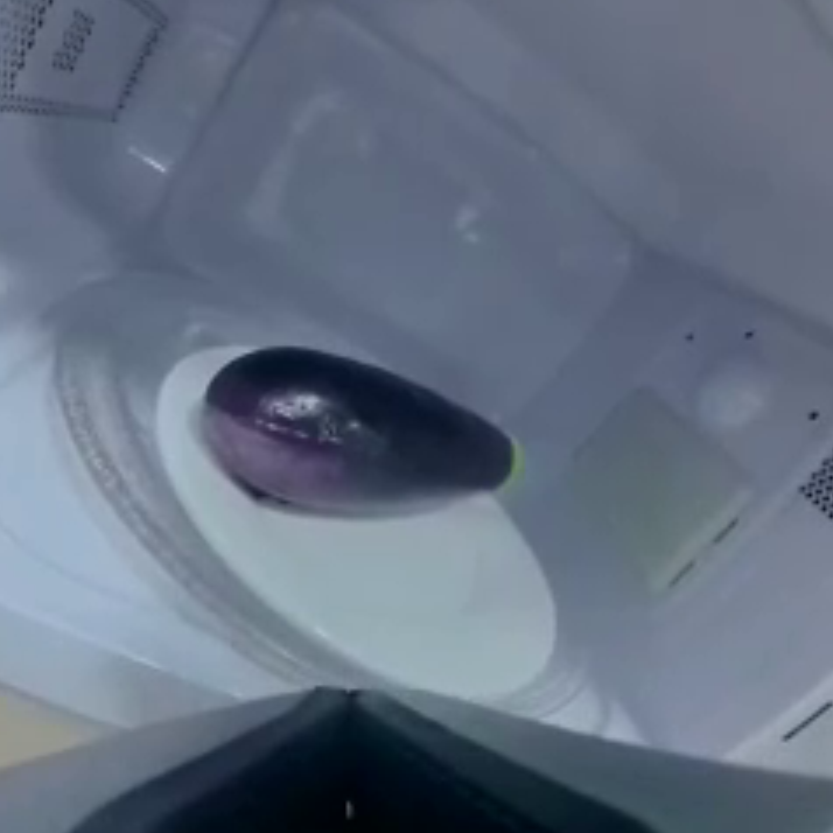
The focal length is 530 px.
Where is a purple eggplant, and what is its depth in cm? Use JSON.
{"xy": [348, 425], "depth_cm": 14.1}
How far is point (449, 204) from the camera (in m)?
0.30
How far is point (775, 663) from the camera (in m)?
0.15
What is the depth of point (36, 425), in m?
0.13
